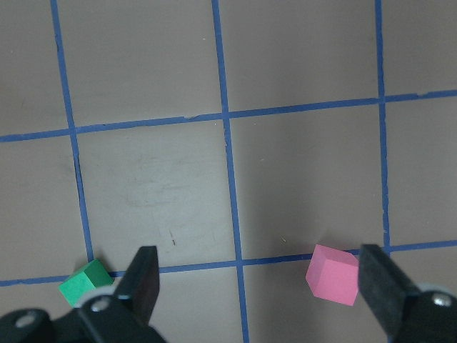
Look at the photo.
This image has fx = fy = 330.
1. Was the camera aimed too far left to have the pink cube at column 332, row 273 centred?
yes
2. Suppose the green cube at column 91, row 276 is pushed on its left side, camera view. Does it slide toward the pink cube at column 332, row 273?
yes
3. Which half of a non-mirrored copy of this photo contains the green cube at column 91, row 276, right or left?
left
